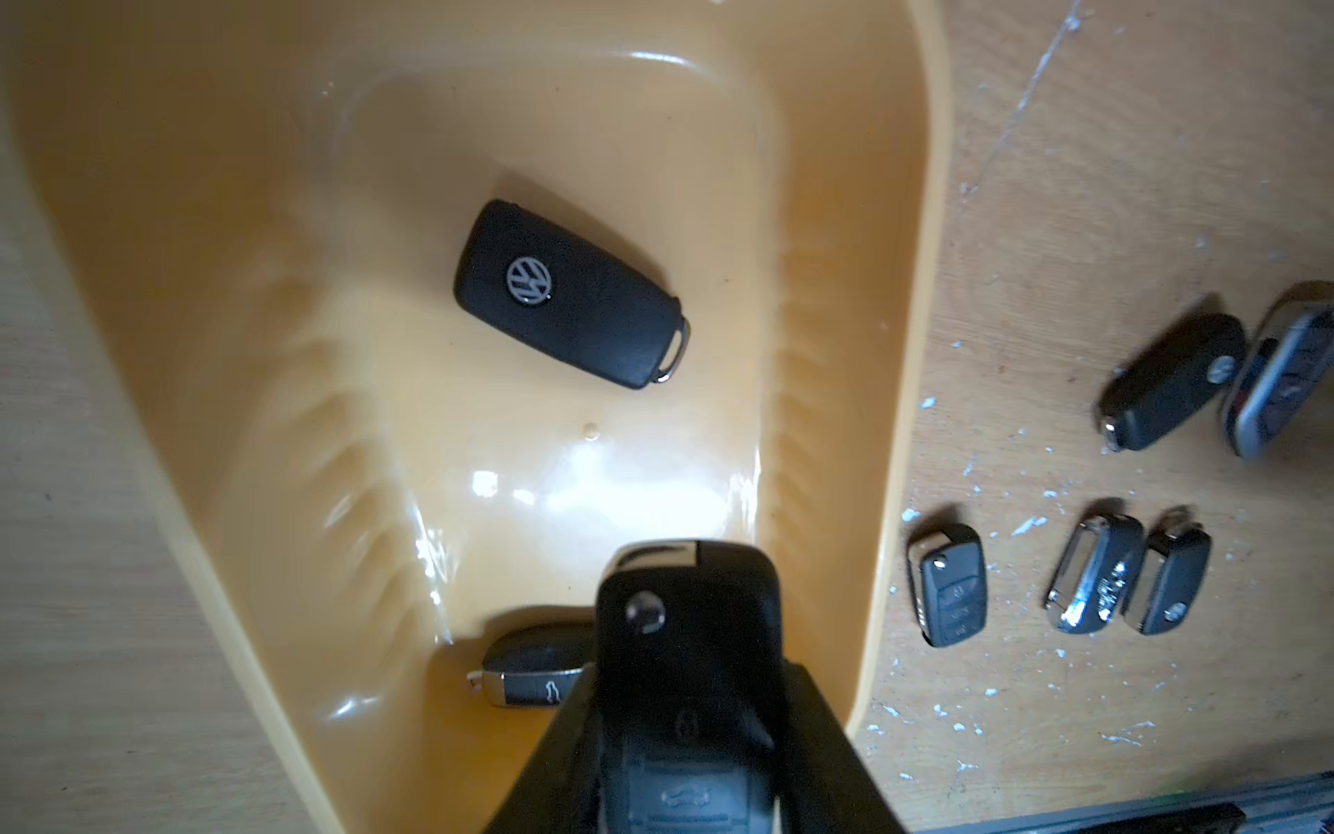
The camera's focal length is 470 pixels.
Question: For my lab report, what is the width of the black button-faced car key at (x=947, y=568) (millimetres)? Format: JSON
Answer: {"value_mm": 35}

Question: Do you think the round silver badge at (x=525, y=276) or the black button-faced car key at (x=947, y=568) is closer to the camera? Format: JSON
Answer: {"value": "round silver badge"}

